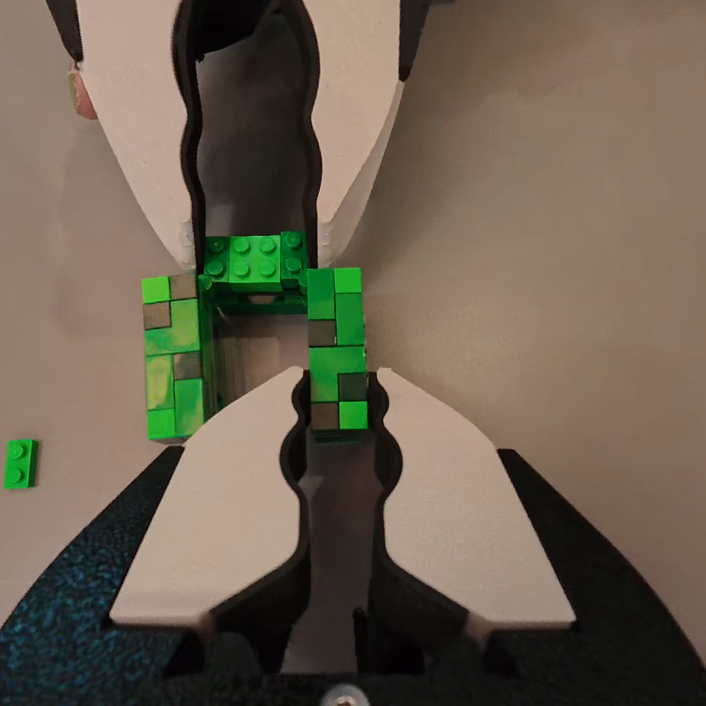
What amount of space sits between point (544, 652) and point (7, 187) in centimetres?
22.4

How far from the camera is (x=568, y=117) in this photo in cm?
20.0

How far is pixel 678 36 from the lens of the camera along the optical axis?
21.6cm

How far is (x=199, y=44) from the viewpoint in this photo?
14.9cm

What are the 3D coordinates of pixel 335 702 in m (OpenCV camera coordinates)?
(-0.002, 0.041, 0.047)

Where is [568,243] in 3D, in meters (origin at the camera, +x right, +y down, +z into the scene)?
(0.084, -0.040, 0.181)

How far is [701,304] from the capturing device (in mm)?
175

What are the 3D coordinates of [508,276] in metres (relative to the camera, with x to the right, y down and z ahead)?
(0.059, -0.027, 0.175)

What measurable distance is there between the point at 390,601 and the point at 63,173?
0.642ft

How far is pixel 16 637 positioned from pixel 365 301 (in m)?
0.138

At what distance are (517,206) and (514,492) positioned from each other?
0.447ft

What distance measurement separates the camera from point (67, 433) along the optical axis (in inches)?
5.80

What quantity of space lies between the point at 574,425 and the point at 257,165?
15.6 centimetres

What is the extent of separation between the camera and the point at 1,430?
14.7 centimetres

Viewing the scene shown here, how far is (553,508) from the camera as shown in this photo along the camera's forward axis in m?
0.079

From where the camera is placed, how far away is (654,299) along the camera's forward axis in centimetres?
17.5

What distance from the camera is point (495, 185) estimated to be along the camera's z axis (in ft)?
0.616
